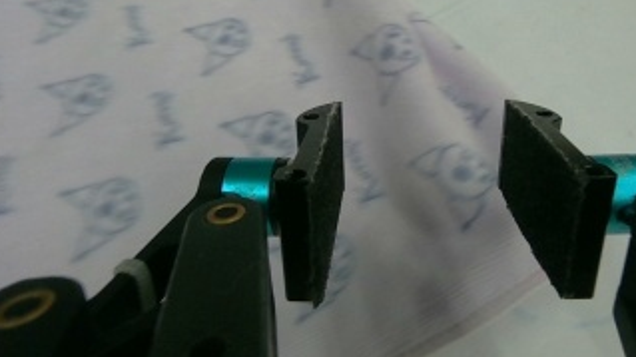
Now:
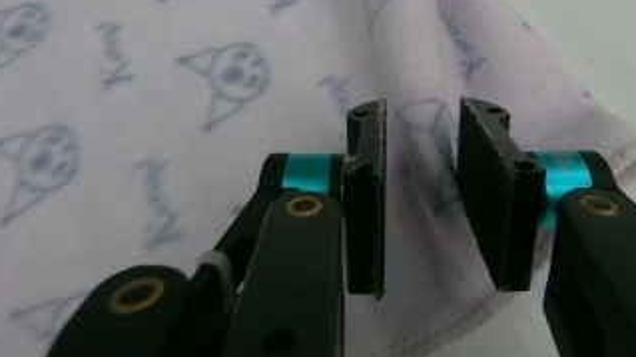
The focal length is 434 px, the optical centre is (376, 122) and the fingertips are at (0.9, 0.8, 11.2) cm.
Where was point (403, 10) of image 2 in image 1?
[410, 87]
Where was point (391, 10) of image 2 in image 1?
[401, 88]
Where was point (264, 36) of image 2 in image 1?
[290, 106]
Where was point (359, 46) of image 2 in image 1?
[373, 115]
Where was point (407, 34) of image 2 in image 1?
[415, 104]
